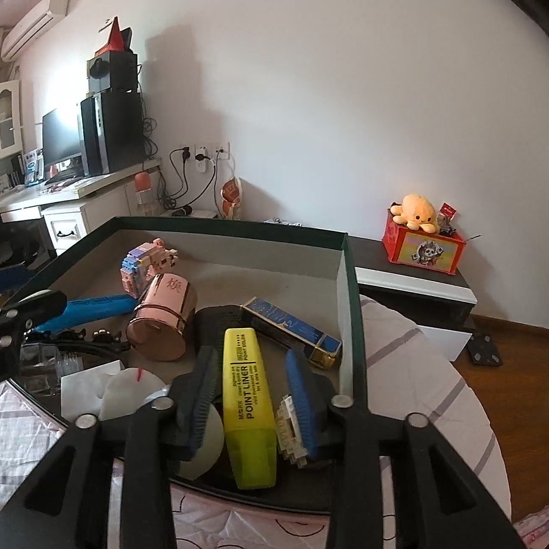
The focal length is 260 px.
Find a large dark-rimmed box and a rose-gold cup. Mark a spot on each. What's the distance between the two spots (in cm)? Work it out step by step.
Large dark-rimmed box: at (350, 304), depth ≈ 16.9 cm
Rose-gold cup: at (166, 325), depth ≈ 16.1 cm
Difference in the image plane ≈ 12.4 cm
Depth difference = 16.9 − 16.1 = 0.8 cm
Straight-line distance = √(difference in the image plane² + depth difference²) = √(12.4² + 0.8²) = 12.4 cm
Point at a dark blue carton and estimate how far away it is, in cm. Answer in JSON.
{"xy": [289, 325], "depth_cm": 18.4}
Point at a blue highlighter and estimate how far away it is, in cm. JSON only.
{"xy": [99, 305], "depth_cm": 19.0}
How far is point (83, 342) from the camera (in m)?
0.164
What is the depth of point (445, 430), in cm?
12.0
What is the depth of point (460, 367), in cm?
91.8
